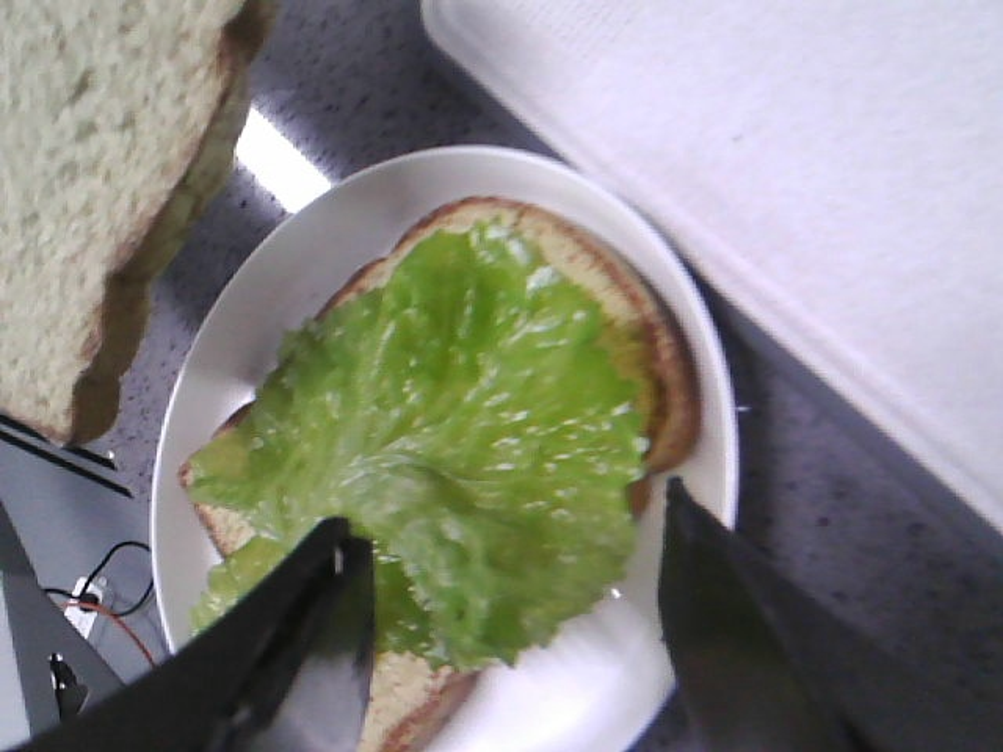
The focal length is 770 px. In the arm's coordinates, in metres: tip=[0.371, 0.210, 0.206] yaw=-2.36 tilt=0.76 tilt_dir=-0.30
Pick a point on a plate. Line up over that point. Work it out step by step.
Plate: pixel (583, 693)
Spot straight below the gripper: (613, 574)
Offset right in the image ≈ -0.022 m
Offset up in the image ≈ -0.028 m
Image right, in the arm's axes = (cos(yaw), sin(yaw)) = (cos(-2.36), sin(-2.36)) = (-0.710, -0.704)
Image up, in the arm's axes = (-sin(yaw), cos(yaw)) = (0.704, -0.710)
Move = offset right × image right + offset up × image up = -0.022 × (-0.710, -0.704) + (-0.028) × (0.704, -0.710) = (-0.004, 0.035) m
Goal = tip + move = (0.371, 0.210) + (-0.004, 0.035) = (0.367, 0.245) m
Length of the move = √((-0.004)² + 0.035²) = 0.035 m
Already lined up (within 0.02 m)? 0.035 ≥ 0.02, so no
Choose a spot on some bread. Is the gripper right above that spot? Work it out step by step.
Bread: pixel (123, 94)
Spot straight below the gripper: (613, 574)
Offset right in the image ≈ -0.089 m
Offset up in the image ≈ 0.106 m
Image right, in the arm's axes = (cos(yaw), sin(yaw)) = (cos(-2.36), sin(-2.36)) = (-0.710, -0.704)
Image up, in the arm's axes = (-sin(yaw), cos(yaw)) = (0.704, -0.710)
Move = offset right × image right + offset up × image up = -0.089 × (-0.710, -0.704) + 0.106 × (0.704, -0.710) = (0.138, -0.013) m
Goal = tip + move = (0.371, 0.210) + (0.138, -0.013) = (0.509, 0.197) m
Length of the move = √(0.138² + (-0.013)²) = 0.139 m
Lined up (within 0.02 m)? 0.139 ≥ 0.02, so no
